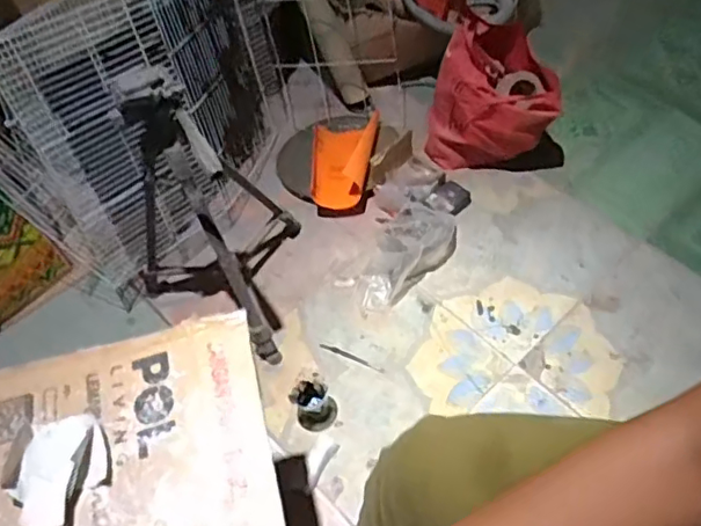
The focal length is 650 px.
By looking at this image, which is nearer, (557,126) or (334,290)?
(334,290)

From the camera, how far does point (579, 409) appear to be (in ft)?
3.596

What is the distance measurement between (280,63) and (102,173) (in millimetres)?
533

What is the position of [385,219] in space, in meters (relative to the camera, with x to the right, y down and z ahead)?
(0.078, -0.092, 1.383)

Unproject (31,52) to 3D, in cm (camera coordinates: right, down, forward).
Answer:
(-46.4, -31.0, 102.6)

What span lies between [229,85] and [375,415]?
0.737m

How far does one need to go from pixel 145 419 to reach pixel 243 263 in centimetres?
67.5

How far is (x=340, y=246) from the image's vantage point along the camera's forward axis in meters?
1.367

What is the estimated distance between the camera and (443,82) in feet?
4.341

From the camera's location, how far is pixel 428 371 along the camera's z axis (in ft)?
3.896

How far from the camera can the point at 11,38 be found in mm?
1001

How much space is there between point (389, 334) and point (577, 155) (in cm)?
64.1

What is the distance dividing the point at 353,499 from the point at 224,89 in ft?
2.730

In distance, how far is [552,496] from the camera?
356 mm

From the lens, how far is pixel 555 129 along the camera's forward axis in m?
1.447

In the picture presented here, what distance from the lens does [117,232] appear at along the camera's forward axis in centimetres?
124.5

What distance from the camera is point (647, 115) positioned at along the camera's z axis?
1.521 metres

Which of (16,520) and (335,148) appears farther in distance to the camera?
(335,148)

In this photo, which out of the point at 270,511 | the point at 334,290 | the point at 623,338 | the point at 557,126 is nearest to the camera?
the point at 270,511

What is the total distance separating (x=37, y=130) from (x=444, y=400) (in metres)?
0.800

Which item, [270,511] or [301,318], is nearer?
[270,511]

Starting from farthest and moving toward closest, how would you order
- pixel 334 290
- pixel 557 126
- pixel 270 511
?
pixel 557 126, pixel 334 290, pixel 270 511

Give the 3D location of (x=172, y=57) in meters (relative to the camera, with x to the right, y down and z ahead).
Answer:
(-0.303, -0.356, 1.173)
